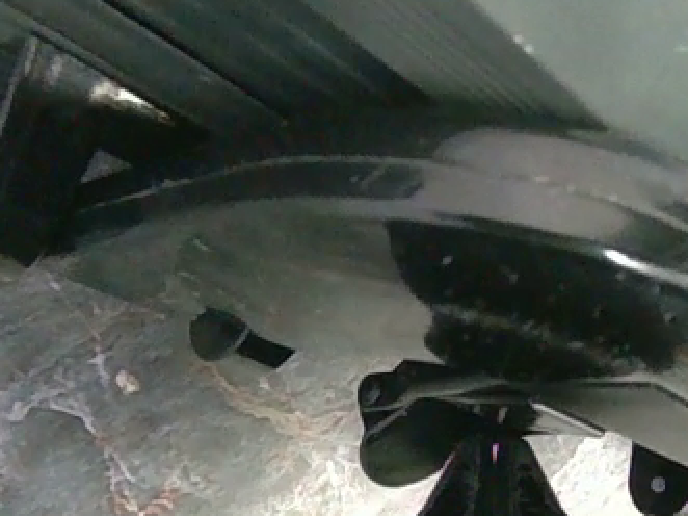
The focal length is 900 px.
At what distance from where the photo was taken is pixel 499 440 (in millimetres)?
132

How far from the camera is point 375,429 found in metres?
0.14

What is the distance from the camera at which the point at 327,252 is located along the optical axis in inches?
2.66

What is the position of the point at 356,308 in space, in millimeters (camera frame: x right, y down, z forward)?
(1, 4, 75)

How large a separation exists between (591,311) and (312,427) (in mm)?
104

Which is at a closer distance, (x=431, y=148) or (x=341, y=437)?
(x=431, y=148)

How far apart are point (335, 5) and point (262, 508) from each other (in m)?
0.11

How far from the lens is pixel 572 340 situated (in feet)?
0.20

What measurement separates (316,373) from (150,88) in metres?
0.09

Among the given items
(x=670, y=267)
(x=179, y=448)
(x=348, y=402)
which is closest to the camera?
(x=670, y=267)

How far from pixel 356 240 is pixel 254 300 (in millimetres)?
22

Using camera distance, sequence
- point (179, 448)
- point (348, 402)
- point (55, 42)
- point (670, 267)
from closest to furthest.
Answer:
point (670, 267), point (55, 42), point (179, 448), point (348, 402)

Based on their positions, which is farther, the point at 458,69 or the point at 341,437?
the point at 341,437

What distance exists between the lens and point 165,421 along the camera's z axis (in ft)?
0.46

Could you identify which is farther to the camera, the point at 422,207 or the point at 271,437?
the point at 271,437

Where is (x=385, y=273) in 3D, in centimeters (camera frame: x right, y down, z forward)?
(0.3, 0.1, 6.6)

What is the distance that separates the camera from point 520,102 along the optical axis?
6.1 cm

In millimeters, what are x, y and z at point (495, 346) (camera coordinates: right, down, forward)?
(12, 7, 68)

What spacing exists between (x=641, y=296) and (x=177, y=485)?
0.330 feet

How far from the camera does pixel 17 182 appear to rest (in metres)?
0.08

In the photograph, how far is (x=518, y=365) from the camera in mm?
70

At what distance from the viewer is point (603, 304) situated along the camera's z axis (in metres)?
0.06

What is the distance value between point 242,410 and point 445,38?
101 mm
